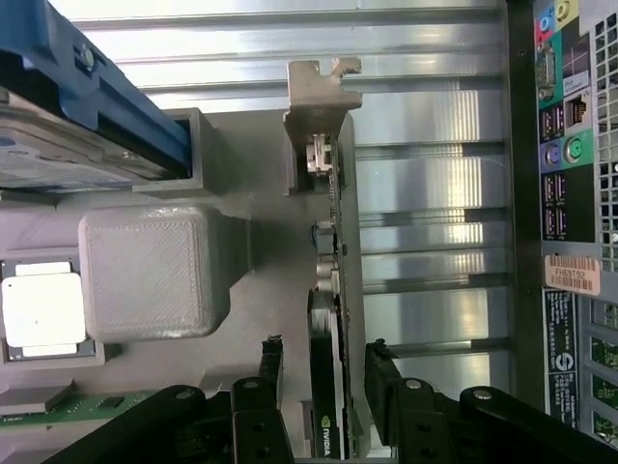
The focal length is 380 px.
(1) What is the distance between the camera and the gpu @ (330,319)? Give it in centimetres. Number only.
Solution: 14.5
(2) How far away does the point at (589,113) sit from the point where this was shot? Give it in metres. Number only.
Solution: 0.174
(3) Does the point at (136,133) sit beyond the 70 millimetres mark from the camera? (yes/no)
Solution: yes
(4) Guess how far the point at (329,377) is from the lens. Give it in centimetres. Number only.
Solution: 14.5
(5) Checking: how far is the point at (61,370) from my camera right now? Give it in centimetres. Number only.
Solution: 21.3
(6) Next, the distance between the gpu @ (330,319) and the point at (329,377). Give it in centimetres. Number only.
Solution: 2.2
